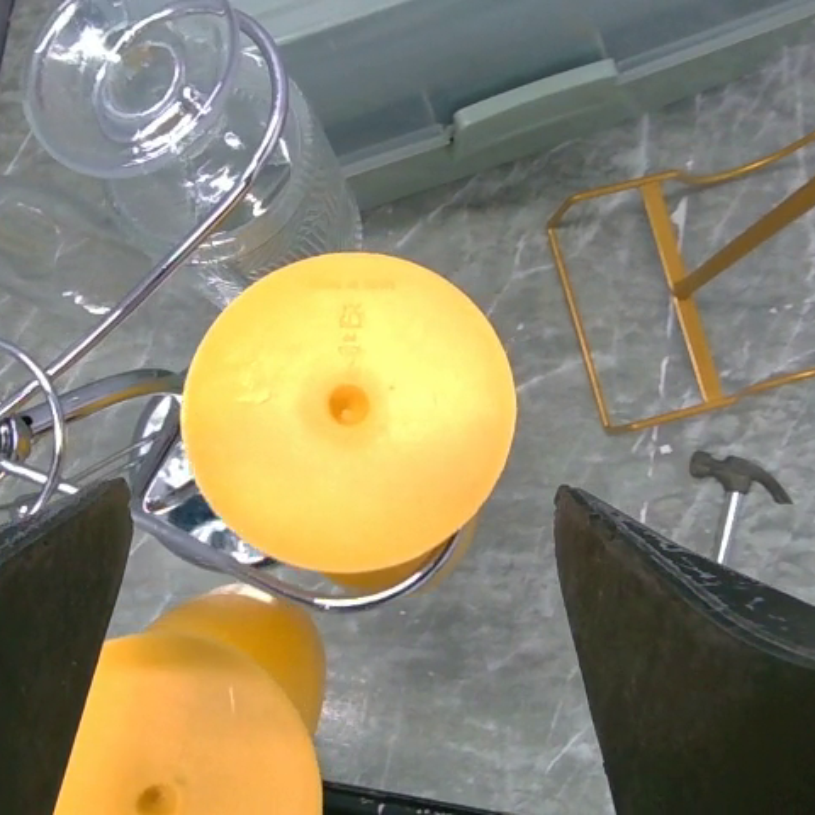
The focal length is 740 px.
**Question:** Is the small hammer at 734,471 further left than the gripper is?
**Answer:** no

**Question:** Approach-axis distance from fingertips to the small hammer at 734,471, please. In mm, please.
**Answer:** 193

